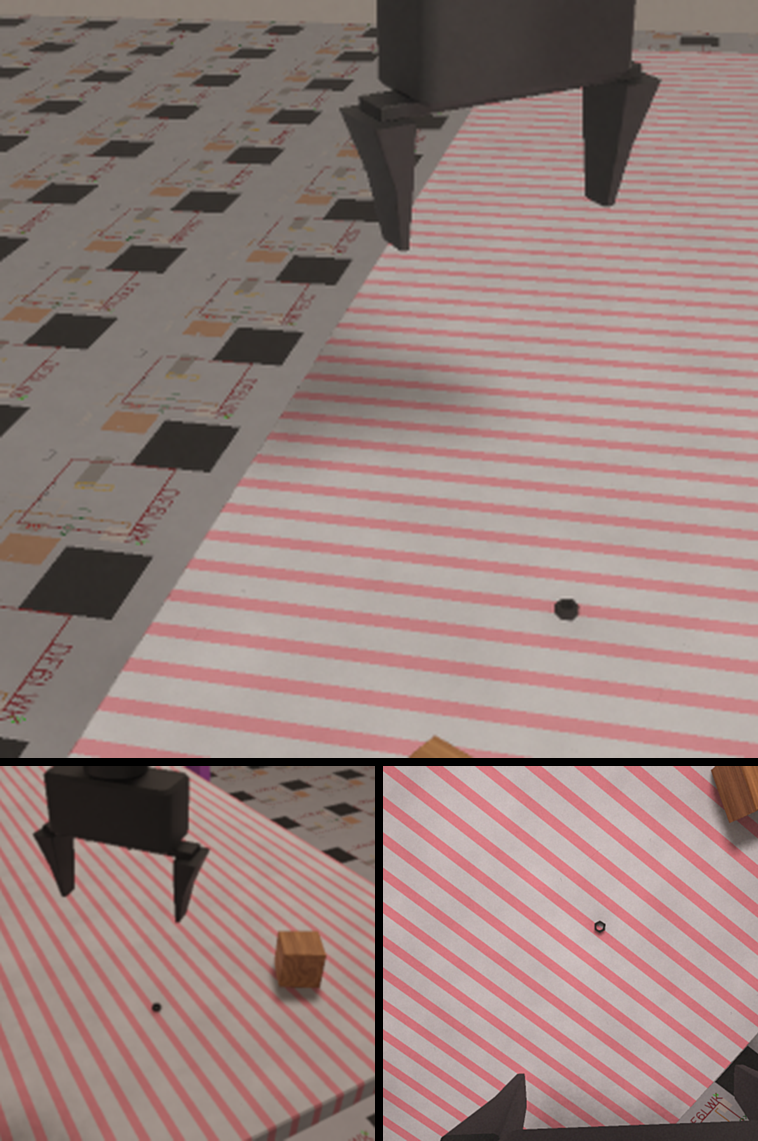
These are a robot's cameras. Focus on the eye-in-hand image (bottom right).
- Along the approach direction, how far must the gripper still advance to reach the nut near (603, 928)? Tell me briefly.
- Close to 16.0 cm.
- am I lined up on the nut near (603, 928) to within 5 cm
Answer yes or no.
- No
